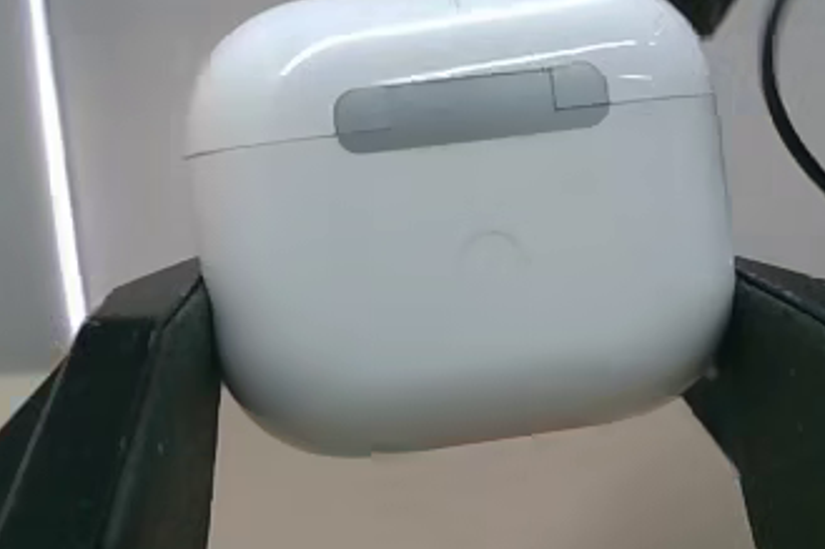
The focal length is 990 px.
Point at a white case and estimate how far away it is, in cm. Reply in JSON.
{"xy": [462, 196], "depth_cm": 8.7}
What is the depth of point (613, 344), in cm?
8.8
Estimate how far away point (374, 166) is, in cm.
8.7
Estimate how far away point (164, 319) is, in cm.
8.6
